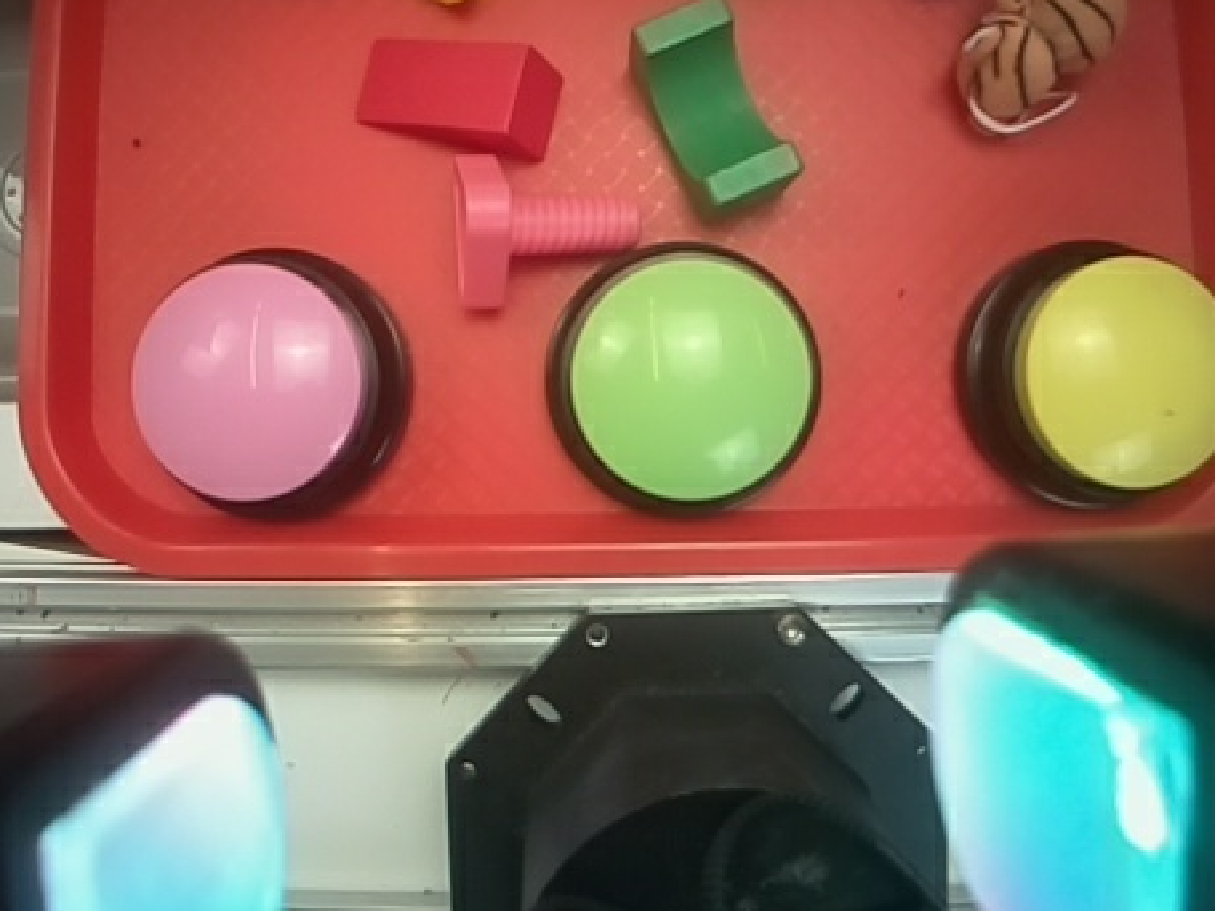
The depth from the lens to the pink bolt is twenty-seven centimetres.
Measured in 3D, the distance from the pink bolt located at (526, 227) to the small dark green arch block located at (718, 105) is seven centimetres.
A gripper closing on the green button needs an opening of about eight centimetres.
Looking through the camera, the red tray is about twenty-nine centimetres away.
